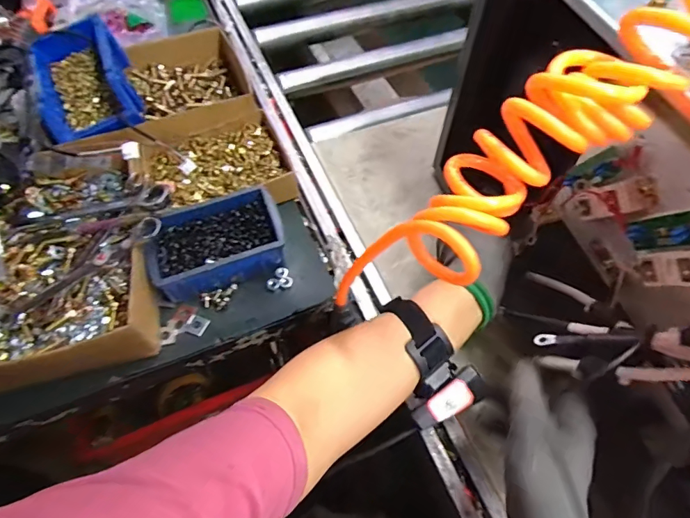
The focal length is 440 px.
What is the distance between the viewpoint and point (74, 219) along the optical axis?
46.4 centimetres

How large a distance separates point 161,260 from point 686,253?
1.563 feet

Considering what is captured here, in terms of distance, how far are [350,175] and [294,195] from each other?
99 millimetres

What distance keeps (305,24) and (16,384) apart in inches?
29.61

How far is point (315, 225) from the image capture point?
1.775ft

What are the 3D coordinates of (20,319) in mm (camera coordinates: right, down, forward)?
(-314, 58, 420)

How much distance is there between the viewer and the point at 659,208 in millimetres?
363

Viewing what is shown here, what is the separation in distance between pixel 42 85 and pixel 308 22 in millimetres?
508

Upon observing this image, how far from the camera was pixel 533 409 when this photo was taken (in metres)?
0.321

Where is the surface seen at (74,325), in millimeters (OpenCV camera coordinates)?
(-270, 66, 434)

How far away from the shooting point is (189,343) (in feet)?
1.496

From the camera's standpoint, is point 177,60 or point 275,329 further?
point 177,60

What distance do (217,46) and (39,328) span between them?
46.1 cm

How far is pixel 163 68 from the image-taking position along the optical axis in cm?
62.5

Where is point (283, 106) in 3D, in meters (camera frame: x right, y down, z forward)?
(-0.096, -0.236, 0.682)

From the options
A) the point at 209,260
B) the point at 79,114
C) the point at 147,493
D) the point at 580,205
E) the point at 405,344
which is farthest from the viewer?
the point at 79,114

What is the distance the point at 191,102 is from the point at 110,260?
0.283 meters

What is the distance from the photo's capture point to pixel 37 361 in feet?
1.247

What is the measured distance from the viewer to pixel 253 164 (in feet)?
1.825

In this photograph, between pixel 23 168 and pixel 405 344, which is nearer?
pixel 405 344

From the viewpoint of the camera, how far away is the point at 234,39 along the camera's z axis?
2.548 ft

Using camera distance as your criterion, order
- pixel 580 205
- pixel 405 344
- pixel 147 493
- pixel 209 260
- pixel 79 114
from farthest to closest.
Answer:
1. pixel 79 114
2. pixel 209 260
3. pixel 580 205
4. pixel 405 344
5. pixel 147 493
